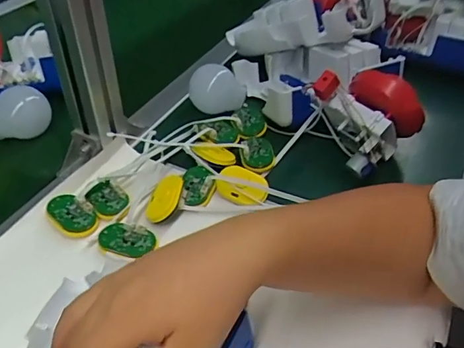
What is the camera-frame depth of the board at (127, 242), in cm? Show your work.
Edge pixels: (98, 236), (156, 245)
Actual size across the view ~ 5.3 cm
Size in the image = sqrt((156 - 98)**2 + (245 - 236)**2) = 59 px
Focal length ~ 440 px
Distance = focal length * actual size / size in the image = 440 * 5.3 / 59 = 39.5 cm
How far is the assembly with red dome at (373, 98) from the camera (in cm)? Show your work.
Edge pixels: (326, 69), (376, 164)
Actual size across the view ~ 11.5 cm
Size in the image = sqrt((376 - 326)**2 + (164 - 69)**2) = 107 px
Distance = focal length * actual size / size in the image = 440 * 11.5 / 107 = 47.3 cm
